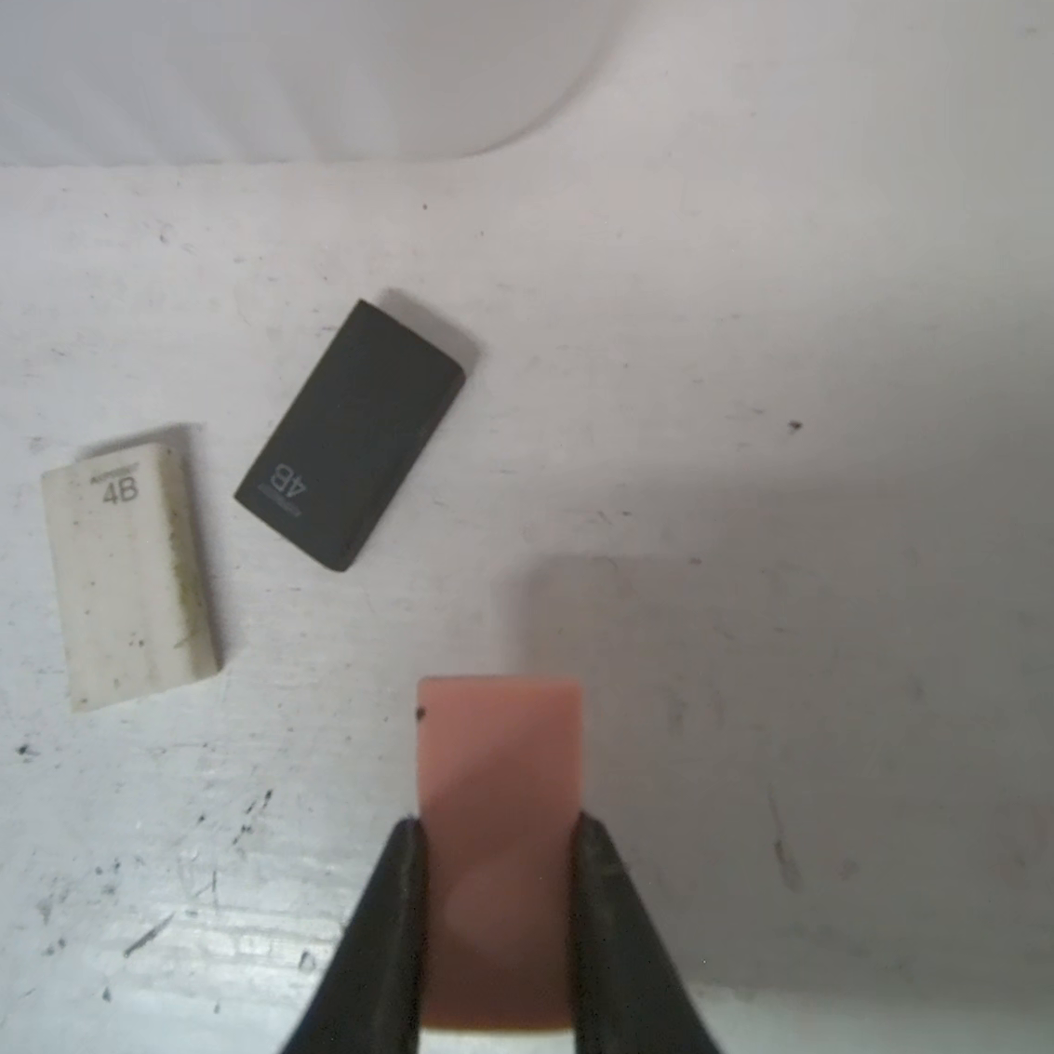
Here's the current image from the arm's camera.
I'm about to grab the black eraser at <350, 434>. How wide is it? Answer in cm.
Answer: 2.6
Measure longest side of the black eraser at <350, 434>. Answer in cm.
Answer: 4.5
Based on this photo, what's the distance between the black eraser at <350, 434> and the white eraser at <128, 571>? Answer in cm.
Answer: 4.9
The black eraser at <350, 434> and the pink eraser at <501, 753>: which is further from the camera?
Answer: black eraser
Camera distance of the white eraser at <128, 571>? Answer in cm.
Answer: 12.0
